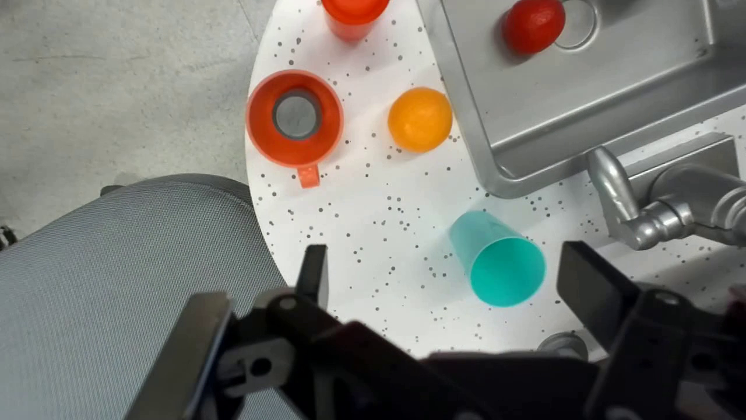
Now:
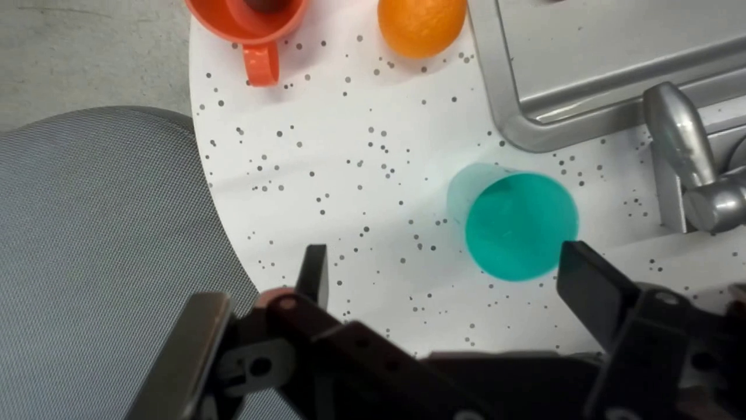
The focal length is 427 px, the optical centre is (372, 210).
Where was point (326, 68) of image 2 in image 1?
[351, 159]
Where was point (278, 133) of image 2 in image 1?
[320, 209]
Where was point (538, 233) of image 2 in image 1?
[520, 272]
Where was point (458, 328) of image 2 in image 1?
[468, 328]
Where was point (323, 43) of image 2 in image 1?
[346, 141]
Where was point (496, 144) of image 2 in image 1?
[483, 196]
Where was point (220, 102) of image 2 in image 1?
[273, 193]
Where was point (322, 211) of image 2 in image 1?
[358, 260]
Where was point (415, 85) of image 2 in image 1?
[418, 162]
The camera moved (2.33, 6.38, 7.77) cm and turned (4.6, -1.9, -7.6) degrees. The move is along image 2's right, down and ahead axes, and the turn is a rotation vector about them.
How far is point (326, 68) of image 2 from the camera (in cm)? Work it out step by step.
Same point in image 1: (351, 159)
Lens distortion: small
With the camera's turn undone = (351, 159) rotated by (-4.6, 1.9, 7.6) degrees = (370, 192)
Disparity in y = 192 - 68 = 124 px
Pixels from centre = 192 - 210 = -18 px
Depth = (focal length · move down - pixels from centre · move ahead) / disparity = (427 · 6.38 - (-18) · 7.77) / 124 = (2724.26 - (-139.86)) / 124 = 2864.12 / 124 = 23.1 cm
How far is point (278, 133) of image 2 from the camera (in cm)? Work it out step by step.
Same point in image 1: (320, 209)
Lens distortion: small
With the camera's turn undone = (320, 209) rotated by (-4.6, 1.9, 7.6) degrees = (332, 237)
Disparity in y = 237 - 133 = 104 px
Pixels from centre = 237 - 210 = 27 px
Depth = (focal length · move down - pixels from centre · move ahead) / disparity = (427 · 6.38 - 27 · 7.77) / 104 = (2724.26 - 209.79) / 104 = 2514.47 / 104 = 24.2 cm
